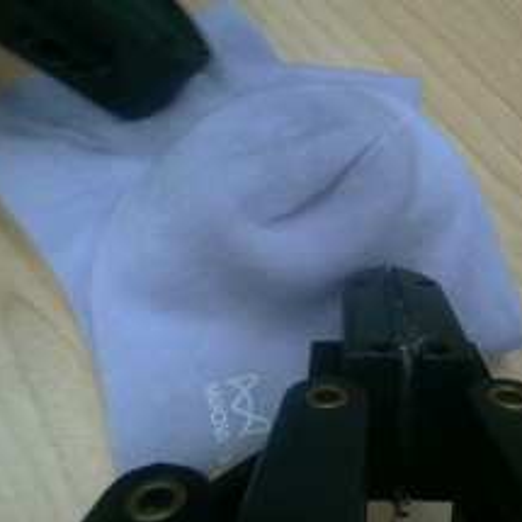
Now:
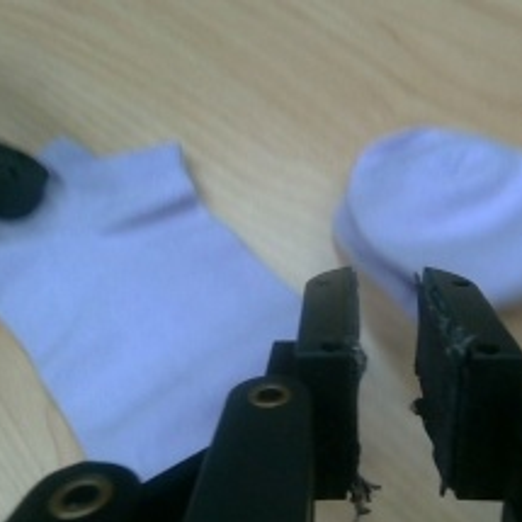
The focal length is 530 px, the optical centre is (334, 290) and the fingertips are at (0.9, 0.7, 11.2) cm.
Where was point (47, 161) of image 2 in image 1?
[208, 38]
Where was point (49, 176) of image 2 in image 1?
[208, 63]
